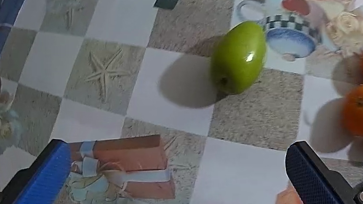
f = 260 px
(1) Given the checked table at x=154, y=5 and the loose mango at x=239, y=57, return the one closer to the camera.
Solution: the loose mango
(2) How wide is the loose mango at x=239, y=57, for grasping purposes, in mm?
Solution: 38mm
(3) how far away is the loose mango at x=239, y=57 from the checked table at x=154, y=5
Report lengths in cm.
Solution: 10.4cm
